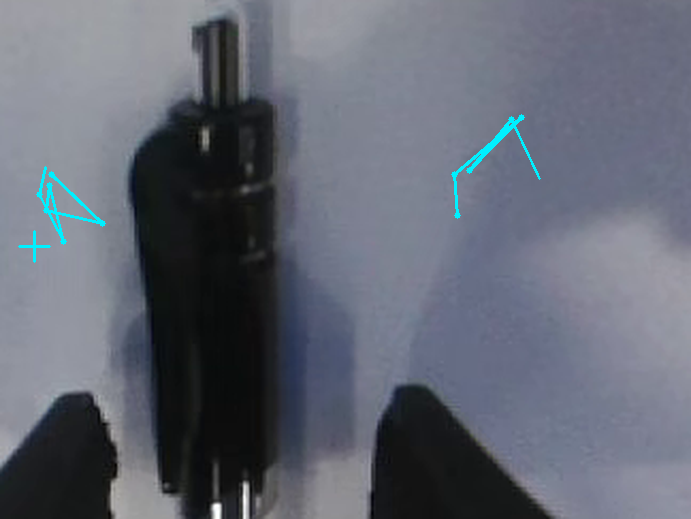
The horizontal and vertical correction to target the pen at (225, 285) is 0.0 inches to the left and 0.8 inches up.
